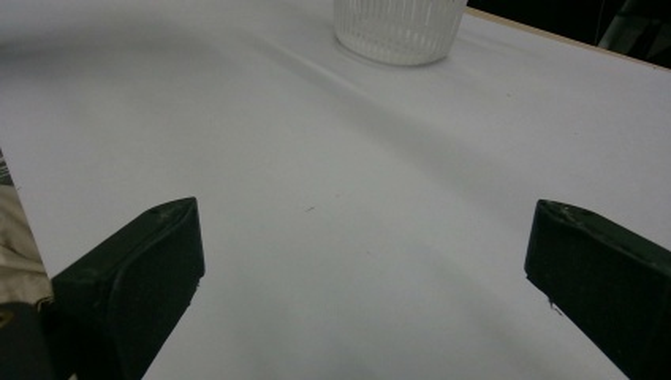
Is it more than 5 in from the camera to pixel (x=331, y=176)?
yes
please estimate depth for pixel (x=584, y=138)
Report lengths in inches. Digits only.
10.0
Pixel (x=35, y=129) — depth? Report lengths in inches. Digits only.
9.4
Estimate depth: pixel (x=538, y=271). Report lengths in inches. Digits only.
3.4
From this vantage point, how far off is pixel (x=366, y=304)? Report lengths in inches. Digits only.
6.1
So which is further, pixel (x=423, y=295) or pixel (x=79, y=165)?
pixel (x=79, y=165)
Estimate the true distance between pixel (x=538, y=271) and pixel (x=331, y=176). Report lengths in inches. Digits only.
5.6
